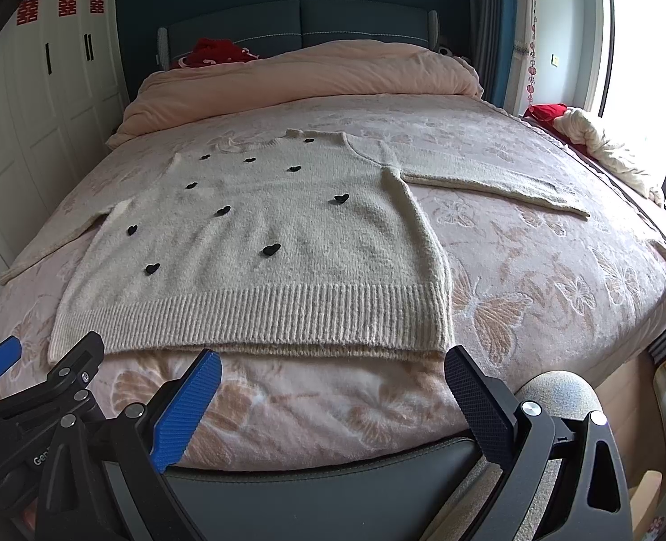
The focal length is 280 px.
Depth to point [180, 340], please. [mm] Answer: 213 mm
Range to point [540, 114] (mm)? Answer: 1234 mm
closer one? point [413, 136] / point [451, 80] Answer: point [413, 136]
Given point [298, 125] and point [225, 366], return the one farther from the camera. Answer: point [298, 125]
